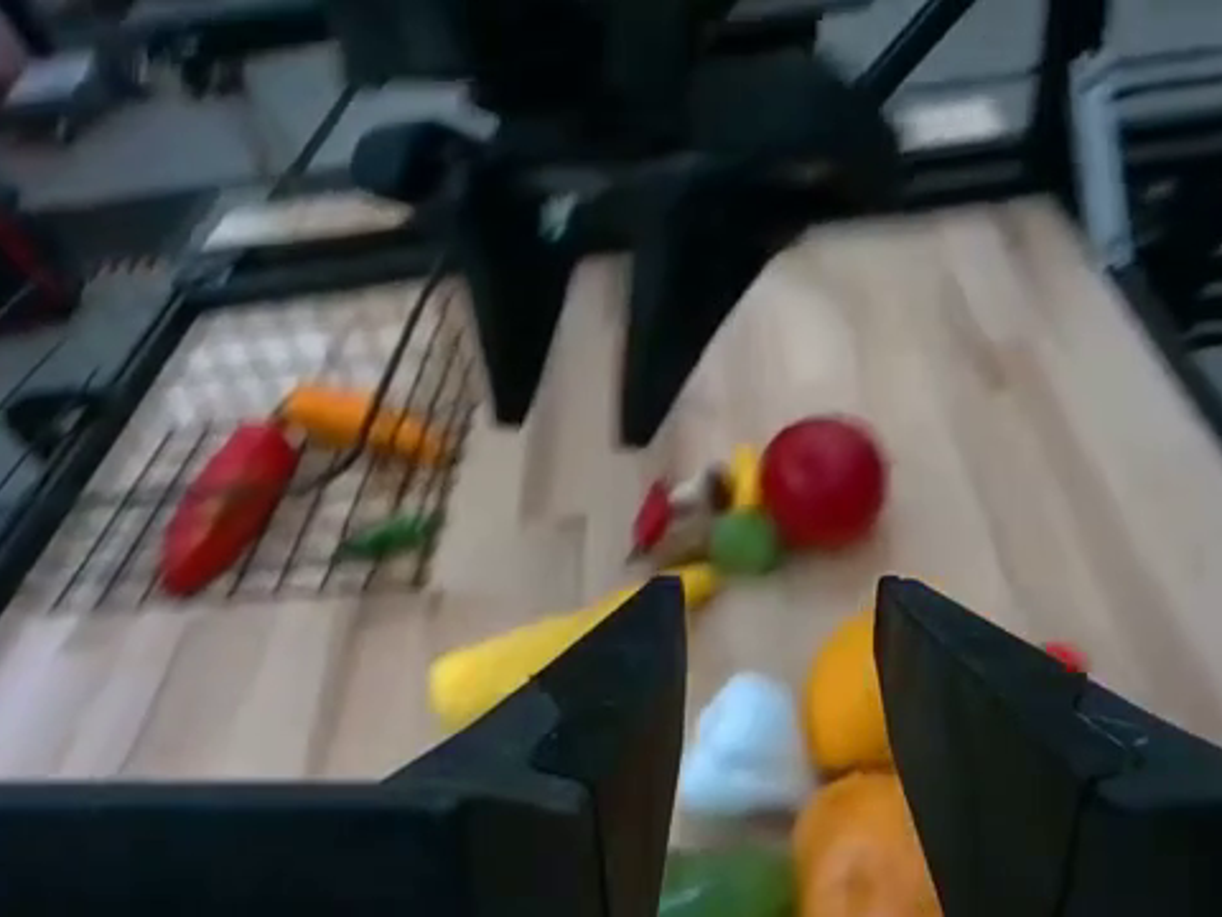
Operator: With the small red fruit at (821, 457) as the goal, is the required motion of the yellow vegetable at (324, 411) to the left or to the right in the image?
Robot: Right.
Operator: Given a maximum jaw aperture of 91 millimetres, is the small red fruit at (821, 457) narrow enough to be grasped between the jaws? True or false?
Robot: True.
